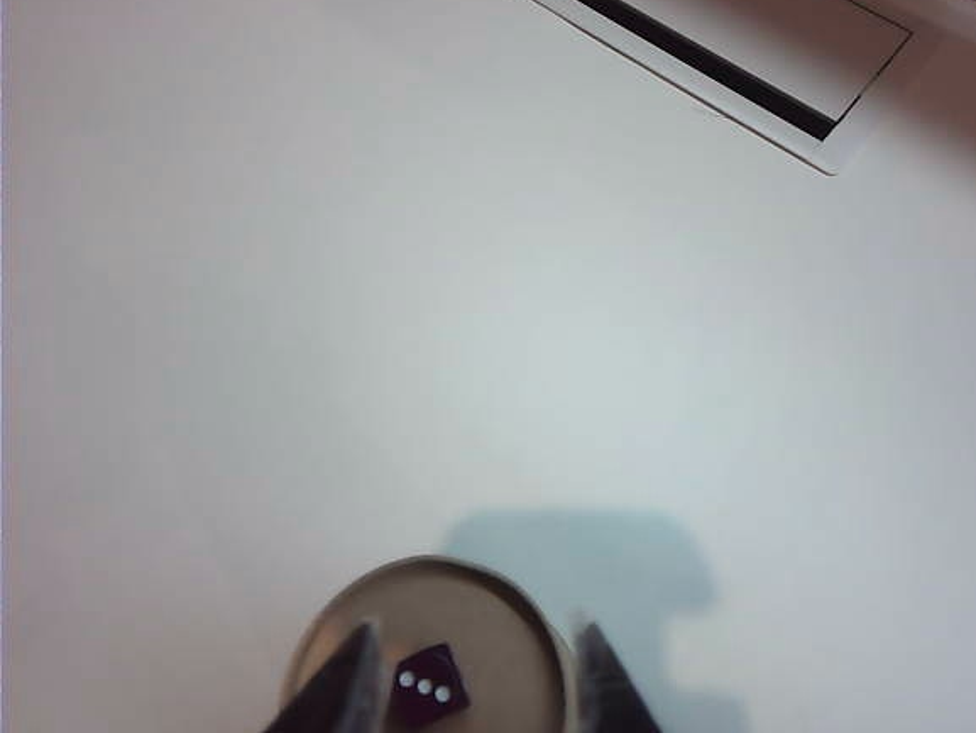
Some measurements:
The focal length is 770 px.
[INFO] fingers to the dark purple dice @ (x=427, y=686) forward along the approach axis: 0.8 in
[INFO] the dark purple dice @ (x=427, y=686) left or right of hand: Left
[INFO] the black die @ (x=430, y=647) offset from gripper (L/R): 0.6 in left
[INFO] gripper advance to level with the black die @ (x=430, y=647): 1.1 in
